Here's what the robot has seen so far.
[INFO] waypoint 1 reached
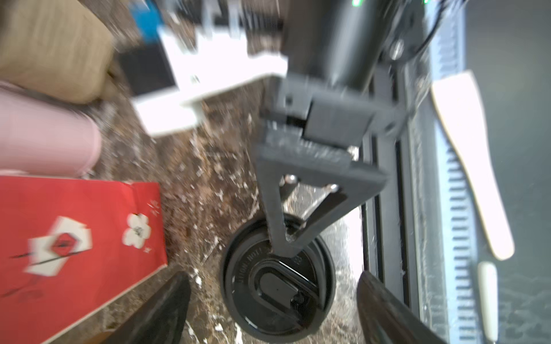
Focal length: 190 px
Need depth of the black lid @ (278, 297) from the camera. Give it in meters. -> 0.132 meters
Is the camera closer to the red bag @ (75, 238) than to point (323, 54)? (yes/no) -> no
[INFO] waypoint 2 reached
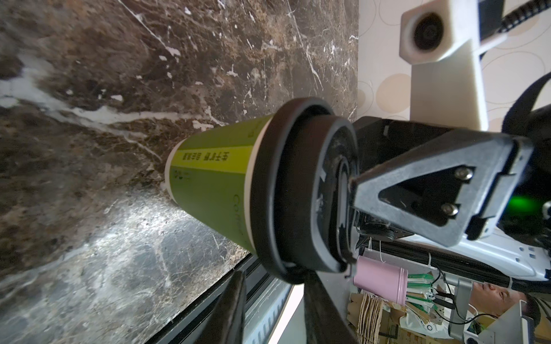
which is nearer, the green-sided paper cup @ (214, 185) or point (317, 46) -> the green-sided paper cup @ (214, 185)
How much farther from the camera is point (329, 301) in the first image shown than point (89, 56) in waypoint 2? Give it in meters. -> 0.032 meters
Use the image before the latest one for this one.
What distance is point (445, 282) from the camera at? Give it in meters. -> 0.232 meters
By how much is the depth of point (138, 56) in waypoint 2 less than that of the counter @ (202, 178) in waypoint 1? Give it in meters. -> 0.144 meters
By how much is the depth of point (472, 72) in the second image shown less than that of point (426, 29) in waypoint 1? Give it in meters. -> 0.123 meters
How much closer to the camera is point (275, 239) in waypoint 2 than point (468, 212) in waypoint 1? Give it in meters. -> 0.157 meters
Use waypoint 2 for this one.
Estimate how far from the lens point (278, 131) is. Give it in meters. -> 0.077 meters
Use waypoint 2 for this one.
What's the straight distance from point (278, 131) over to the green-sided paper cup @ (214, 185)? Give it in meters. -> 0.042 meters
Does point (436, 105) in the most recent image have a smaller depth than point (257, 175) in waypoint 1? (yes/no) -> no
